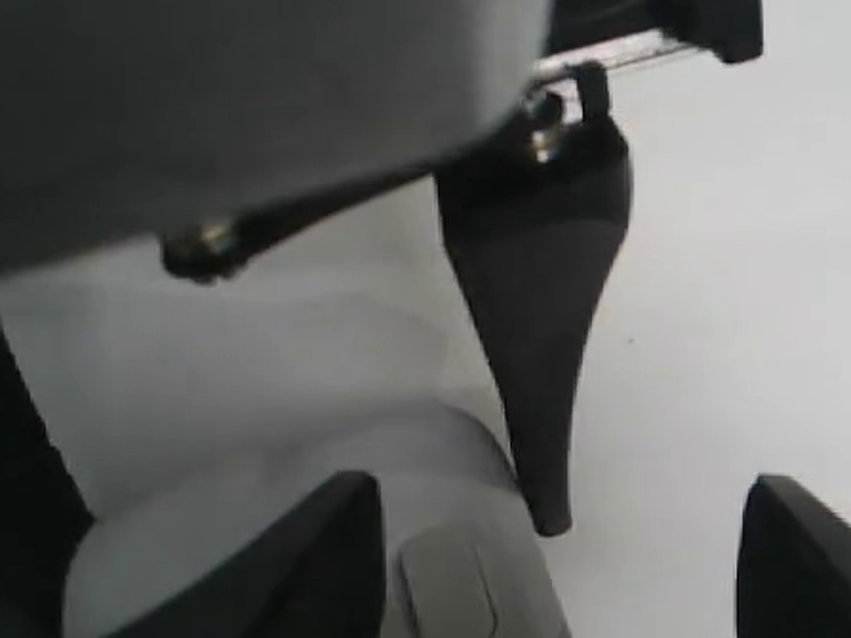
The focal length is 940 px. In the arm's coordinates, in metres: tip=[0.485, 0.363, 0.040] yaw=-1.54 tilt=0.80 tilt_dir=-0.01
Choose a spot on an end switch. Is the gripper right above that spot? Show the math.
End switch: at (448, 597)
Going straight down, the gripper lands at: (549, 620)
Error right in the image: about -0.016 m
Error up in the image: about 0.003 m
Image right, in the arm's axes = (cos(yaw), sin(yaw)) = (cos(-1.54), sin(-1.54)) = (0.031, -1.000)
Image up, in the arm's axes = (-sin(yaw), cos(yaw)) = (1.000, 0.031)
Move = error right * image right + error up * image up = -0.016 * (0.031, -1.000) + 0.003 * (1.000, 0.031) = (0.003, 0.016) m
Target = tip + move = (0.485, 0.363) + (0.003, 0.016) = (0.488, 0.379) m
Distance to move = sqrt(0.003^2 + 0.016^2) = 0.016 m
Lined up (within 0.02 m)? 0.016 < 0.02, so yes
